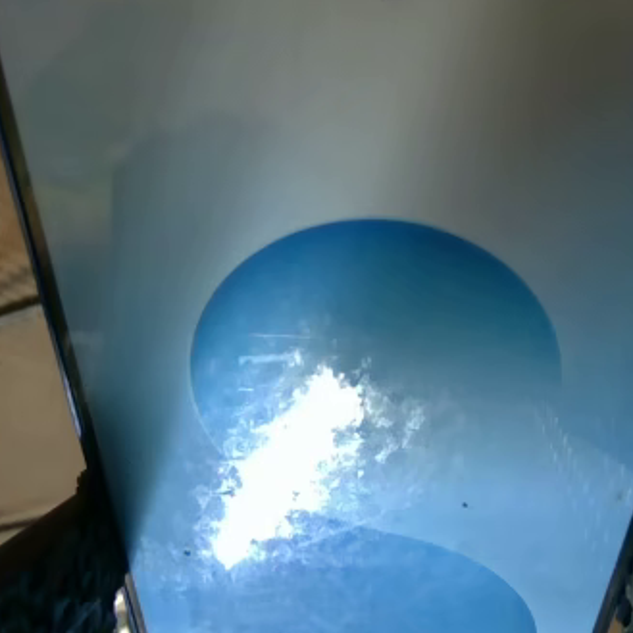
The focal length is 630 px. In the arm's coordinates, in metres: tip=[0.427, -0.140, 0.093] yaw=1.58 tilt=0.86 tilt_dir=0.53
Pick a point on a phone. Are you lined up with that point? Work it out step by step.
Phone: at (391, 168)
Going straight down, the gripper lands at: (369, 524)
Error right in the picture ≈ 0.017 m
Error up in the picture ≈ 0.048 m
Picture right, in the arm's axes = (cos(yaw), sin(yaw)) = (cos(1.58), sin(1.58)) = (-0.009, 1.000)
Picture up, in the arm's axes = (-sin(yaw), cos(yaw)) = (-1.000, -0.009)
Move = error right × picture right + error up × picture up = 0.017 × (-0.009, 1.000) + 0.048 × (-1.000, -0.009) = (-0.048, 0.017) m
Goal = tip + move = (0.427, -0.140) + (-0.048, 0.017) = (0.379, -0.123) m
Distance to move = √((-0.048)² + 0.017²) = 0.051 m
Lined up (within 0.02 m)? 0.051 ≥ 0.02, so no
